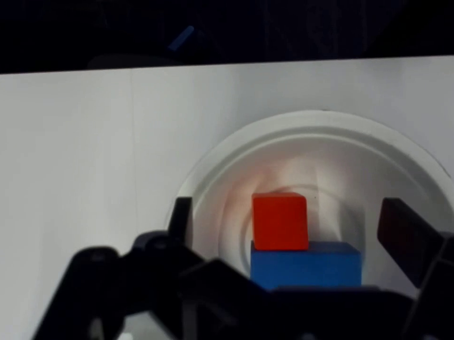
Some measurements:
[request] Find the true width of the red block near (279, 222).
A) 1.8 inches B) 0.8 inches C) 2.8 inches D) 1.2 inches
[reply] D)
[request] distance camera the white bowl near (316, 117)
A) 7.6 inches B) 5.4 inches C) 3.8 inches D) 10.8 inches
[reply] A)
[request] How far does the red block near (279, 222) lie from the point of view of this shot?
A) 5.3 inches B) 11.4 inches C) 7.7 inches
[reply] C)
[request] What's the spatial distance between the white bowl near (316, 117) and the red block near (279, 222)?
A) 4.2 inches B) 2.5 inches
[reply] B)
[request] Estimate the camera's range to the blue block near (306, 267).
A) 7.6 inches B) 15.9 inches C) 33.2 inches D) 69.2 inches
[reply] A)
